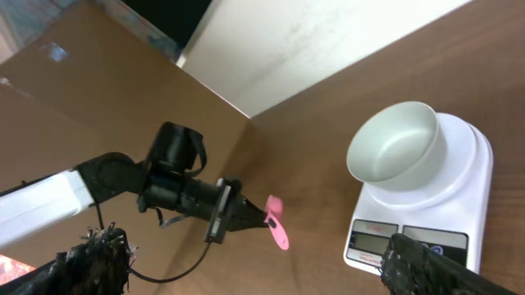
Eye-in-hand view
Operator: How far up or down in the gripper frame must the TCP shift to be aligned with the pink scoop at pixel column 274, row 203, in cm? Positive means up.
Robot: -18.6
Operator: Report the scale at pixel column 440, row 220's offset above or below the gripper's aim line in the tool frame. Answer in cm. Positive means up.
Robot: -12.0
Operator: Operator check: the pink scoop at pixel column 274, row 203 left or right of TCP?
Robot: right
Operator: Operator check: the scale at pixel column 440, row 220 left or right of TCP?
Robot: right
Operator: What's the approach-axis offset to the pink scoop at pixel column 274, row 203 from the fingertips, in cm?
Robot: 27.5
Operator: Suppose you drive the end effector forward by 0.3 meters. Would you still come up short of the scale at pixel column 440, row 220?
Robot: No
